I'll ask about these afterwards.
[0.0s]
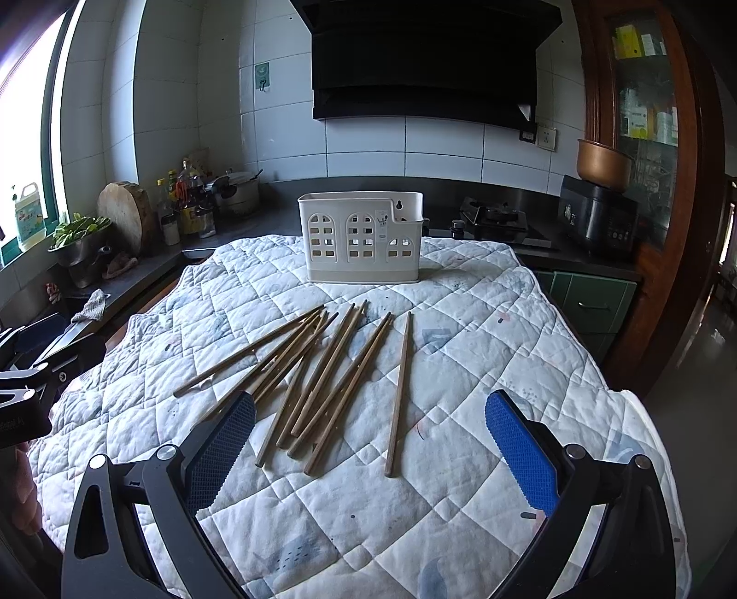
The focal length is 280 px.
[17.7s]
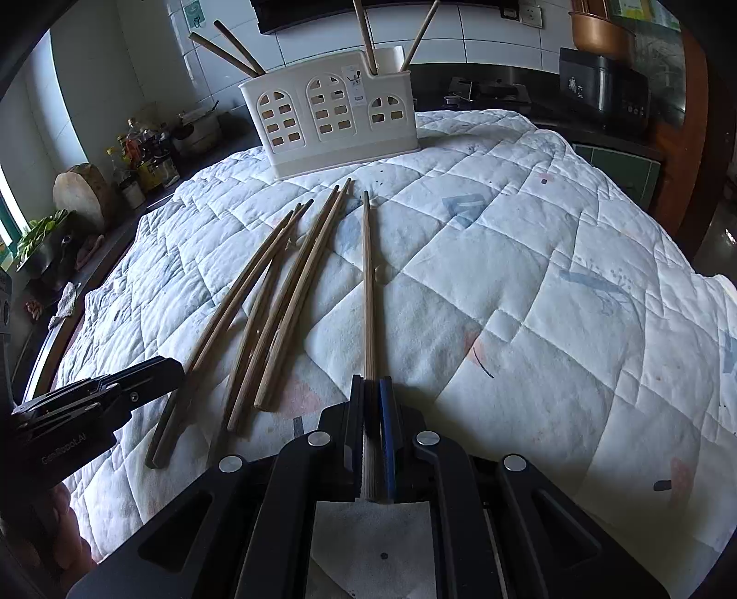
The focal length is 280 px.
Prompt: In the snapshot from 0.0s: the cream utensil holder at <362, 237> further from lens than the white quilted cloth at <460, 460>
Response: yep

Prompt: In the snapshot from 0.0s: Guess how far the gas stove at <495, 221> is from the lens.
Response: 84.6 cm

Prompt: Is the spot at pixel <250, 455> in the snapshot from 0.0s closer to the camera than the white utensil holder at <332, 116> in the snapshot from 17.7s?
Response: yep

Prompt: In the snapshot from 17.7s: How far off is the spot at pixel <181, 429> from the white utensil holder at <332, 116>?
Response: 32.9 cm

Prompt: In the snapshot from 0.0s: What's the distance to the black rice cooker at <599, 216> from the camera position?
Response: 63.3 cm

